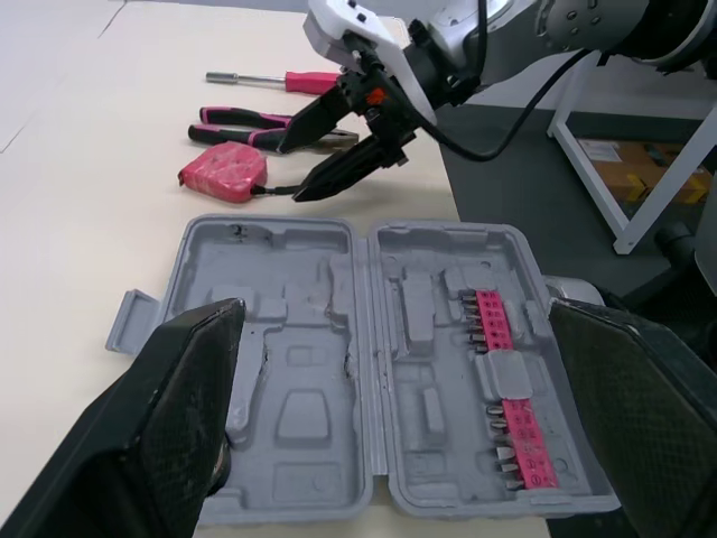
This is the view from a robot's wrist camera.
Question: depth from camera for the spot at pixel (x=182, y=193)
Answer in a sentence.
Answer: The z-distance from the camera to the spot at pixel (x=182, y=193) is 36 centimetres.

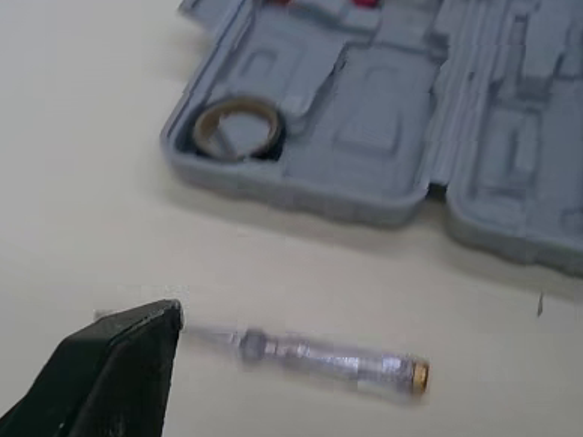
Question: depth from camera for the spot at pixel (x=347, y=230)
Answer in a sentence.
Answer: The z-distance from the camera to the spot at pixel (x=347, y=230) is 26 centimetres.

